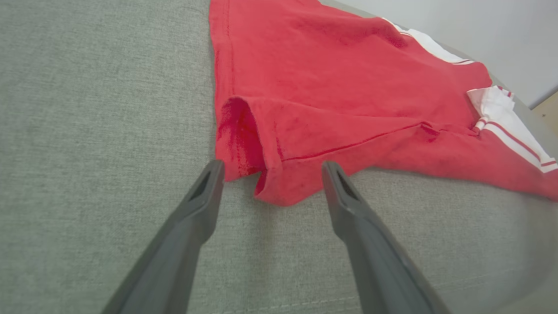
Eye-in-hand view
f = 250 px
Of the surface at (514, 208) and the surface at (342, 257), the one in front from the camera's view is the surface at (342, 257).
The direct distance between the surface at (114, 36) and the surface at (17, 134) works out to 89 mm.
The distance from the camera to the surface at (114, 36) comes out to 157 mm.
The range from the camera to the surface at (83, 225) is 101 mm.
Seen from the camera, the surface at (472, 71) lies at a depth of 357 mm.
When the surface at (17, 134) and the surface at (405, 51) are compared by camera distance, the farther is the surface at (405, 51).
